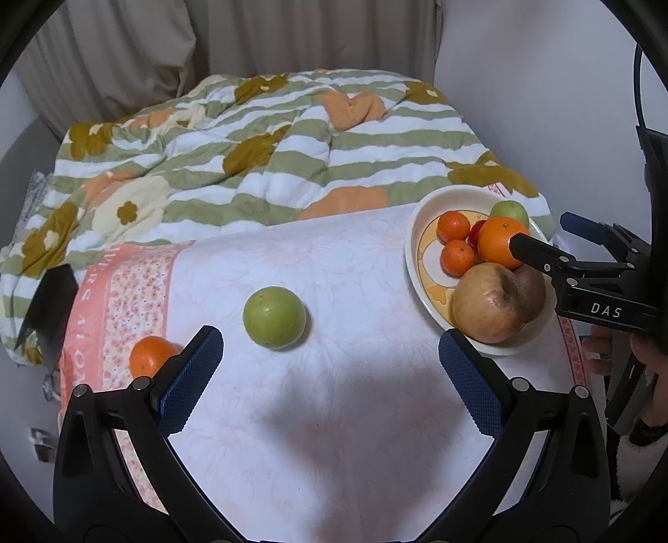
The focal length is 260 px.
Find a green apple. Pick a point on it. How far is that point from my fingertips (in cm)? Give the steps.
Where the fingertips would meet: at (332, 322), depth ≈ 13.1 cm
Green apple: at (274, 315), depth ≈ 19.0 cm
Ahead = object depth - fingertip depth = 19.0 - 13.1 = 5.9 cm
Right of the fingertips ≈ -4.4 cm
Down from the fingertips ≈ 1.1 cm
Distance = √(ahead² + right² + down²) = √(5.9² + (-4.4)² + 1.1²) = 7.4 cm
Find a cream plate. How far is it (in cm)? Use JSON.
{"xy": [434, 287], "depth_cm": 24.2}
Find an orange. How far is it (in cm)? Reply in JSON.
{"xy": [458, 257], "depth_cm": 22.9}
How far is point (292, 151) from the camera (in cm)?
55.5
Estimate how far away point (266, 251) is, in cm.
27.2
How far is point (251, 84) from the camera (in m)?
0.841
